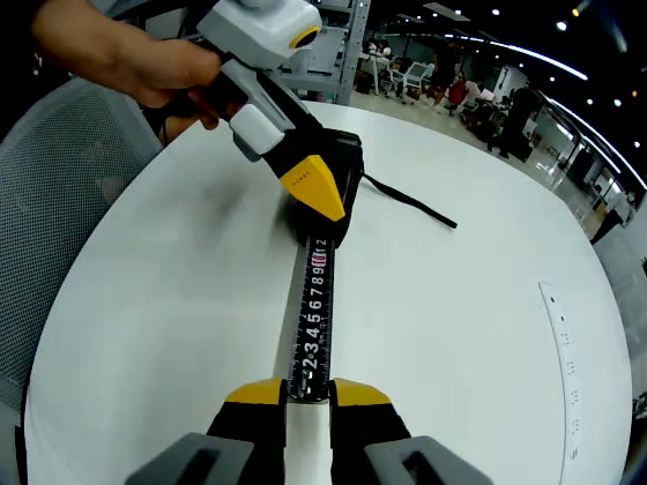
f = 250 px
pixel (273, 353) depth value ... 15 centimetres
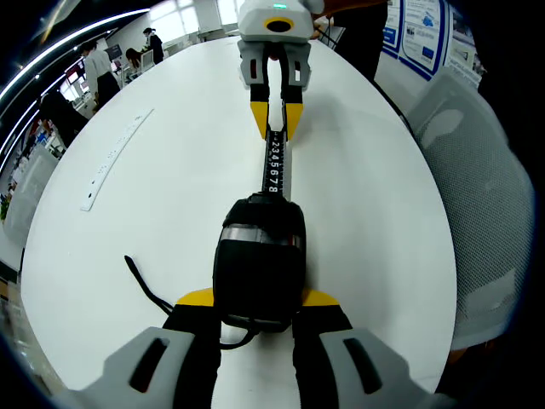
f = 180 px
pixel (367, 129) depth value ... 24 centimetres
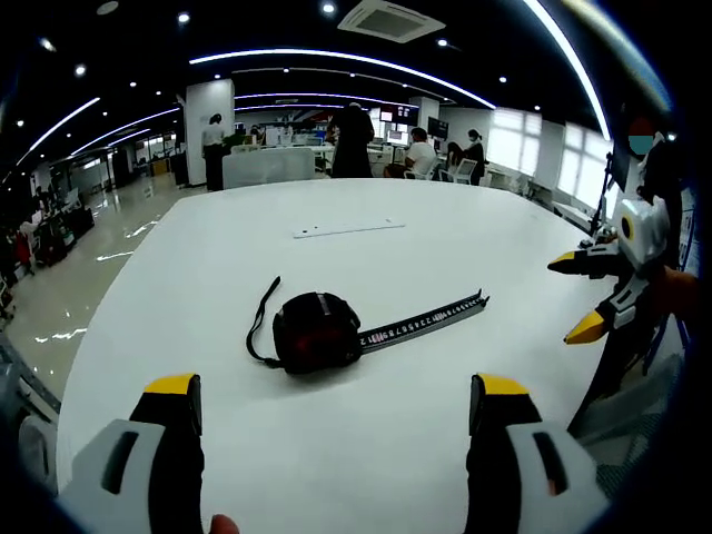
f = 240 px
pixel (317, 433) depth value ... 19 centimetres
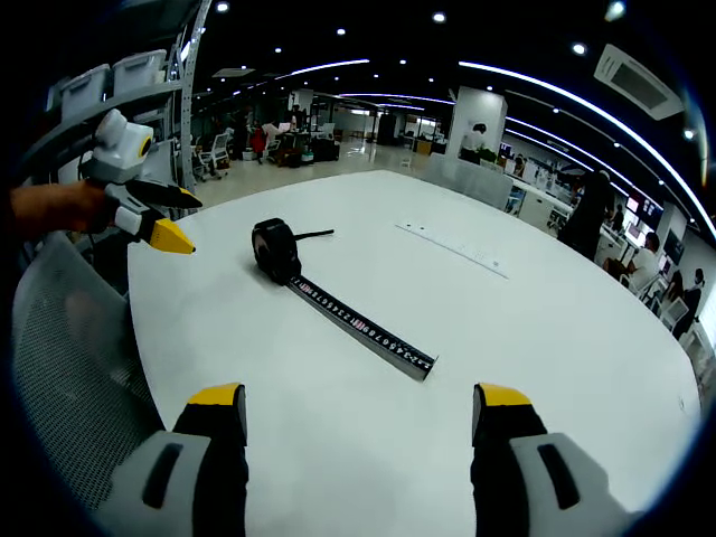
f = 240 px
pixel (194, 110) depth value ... 361 centimetres
